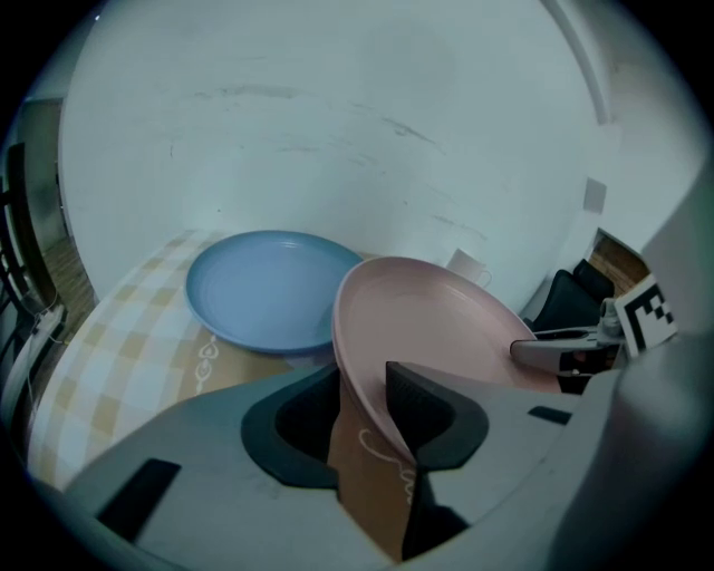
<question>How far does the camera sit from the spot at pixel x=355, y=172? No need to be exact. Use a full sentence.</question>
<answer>The spot at pixel x=355, y=172 has a depth from the camera of 292 millimeters.</answer>
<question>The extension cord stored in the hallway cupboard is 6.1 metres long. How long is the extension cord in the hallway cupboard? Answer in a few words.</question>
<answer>6.1 metres</answer>
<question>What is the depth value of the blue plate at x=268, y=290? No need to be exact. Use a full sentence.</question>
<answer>The z-distance from the camera to the blue plate at x=268, y=290 is 198 millimeters.</answer>
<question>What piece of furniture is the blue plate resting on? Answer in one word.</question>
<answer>Table</answer>
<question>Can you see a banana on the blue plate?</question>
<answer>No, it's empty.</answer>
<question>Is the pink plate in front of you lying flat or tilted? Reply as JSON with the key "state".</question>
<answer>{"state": "tilted"}</answer>
